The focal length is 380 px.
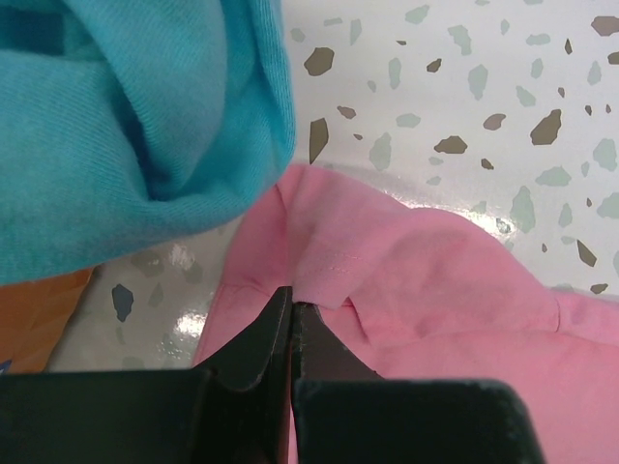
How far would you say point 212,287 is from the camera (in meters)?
0.220

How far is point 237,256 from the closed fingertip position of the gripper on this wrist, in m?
0.080

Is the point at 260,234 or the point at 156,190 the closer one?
the point at 156,190

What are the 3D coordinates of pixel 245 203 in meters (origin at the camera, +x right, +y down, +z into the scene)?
(-0.015, -0.007, 0.081)

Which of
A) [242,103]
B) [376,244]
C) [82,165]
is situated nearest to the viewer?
[82,165]

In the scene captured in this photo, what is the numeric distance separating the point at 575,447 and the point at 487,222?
146mm

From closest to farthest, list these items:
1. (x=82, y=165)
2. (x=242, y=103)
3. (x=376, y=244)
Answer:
(x=82, y=165) < (x=242, y=103) < (x=376, y=244)

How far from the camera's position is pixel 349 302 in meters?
0.215

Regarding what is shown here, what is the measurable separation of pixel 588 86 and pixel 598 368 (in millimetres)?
169

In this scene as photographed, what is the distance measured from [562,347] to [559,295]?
32mm

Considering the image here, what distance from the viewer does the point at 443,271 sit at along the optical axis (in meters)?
0.209

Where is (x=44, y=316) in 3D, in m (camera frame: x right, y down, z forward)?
(-0.121, 0.036, 0.166)

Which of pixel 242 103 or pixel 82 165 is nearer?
pixel 82 165

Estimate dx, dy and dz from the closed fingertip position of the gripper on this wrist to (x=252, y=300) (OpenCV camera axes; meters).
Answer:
(-0.028, 0.013, 0.071)

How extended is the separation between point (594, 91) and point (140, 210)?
0.865 feet

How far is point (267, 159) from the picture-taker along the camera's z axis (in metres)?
0.086

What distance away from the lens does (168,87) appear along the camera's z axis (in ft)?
0.199

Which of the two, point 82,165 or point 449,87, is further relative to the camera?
point 449,87

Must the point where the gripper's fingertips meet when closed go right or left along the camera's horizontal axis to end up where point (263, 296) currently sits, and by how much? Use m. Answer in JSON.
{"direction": "left", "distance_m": 0.022}

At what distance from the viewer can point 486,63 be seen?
0.219 m

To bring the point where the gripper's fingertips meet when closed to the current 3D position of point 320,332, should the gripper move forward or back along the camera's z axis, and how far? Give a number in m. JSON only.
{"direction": "back", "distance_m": 0.049}

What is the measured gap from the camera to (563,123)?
221 millimetres

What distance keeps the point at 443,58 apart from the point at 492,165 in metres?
0.069

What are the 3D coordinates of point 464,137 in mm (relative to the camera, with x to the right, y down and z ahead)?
(87, -57, 220)

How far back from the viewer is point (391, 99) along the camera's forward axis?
0.718 ft

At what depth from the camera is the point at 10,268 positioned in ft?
0.192

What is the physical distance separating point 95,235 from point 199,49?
3.5 centimetres
